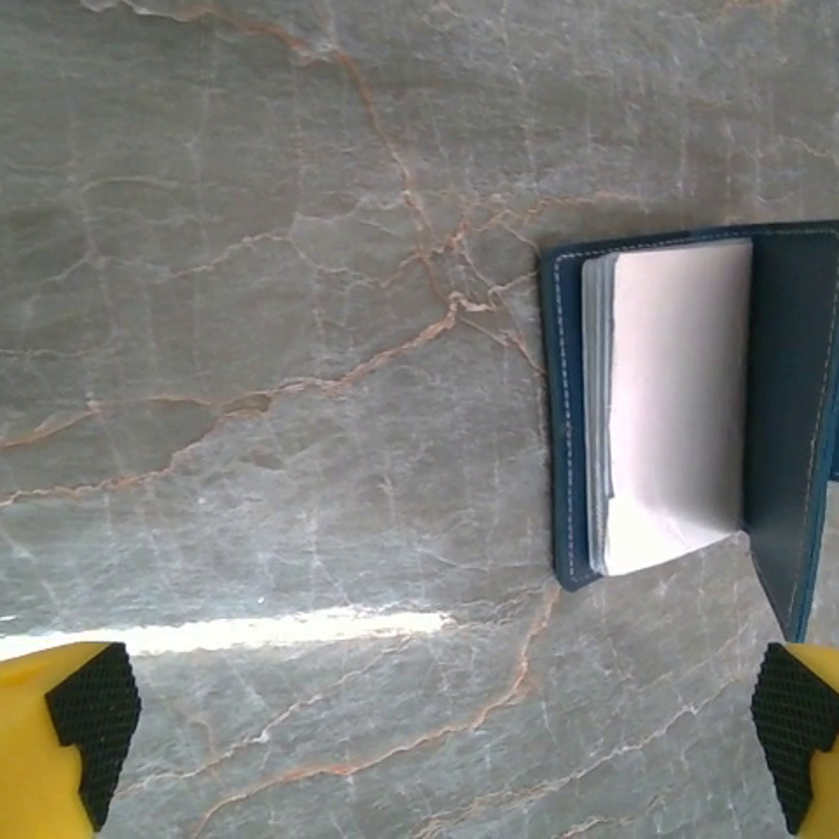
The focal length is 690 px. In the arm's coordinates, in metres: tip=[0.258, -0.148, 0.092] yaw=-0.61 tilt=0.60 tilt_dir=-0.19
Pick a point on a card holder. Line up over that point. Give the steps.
Card holder: pixel (811, 437)
Spot straight below the gripper: (262, 505)
Offset right in the picture ≈ 0.129 m
Offset up in the picture ≈ 0.009 m
Picture right, in the arm's axes = (cos(yaw), sin(yaw)) = (cos(-0.61), sin(-0.61)) = (0.820, -0.573)
Picture up, in the arm's axes = (-sin(yaw), cos(yaw)) = (0.573, 0.820)
Move = offset right × picture right + offset up × picture up = 0.129 × (0.820, -0.573) + 0.009 × (0.573, 0.820) = (0.111, -0.067) m
Target = tip + move = (0.258, -0.148) + (0.111, -0.067) = (0.369, -0.215) m
Length of the move = √(0.111² + (-0.067)²) = 0.130 m
Lined up before moving (within 0.02 m)? 0.130 ≥ 0.02, so no
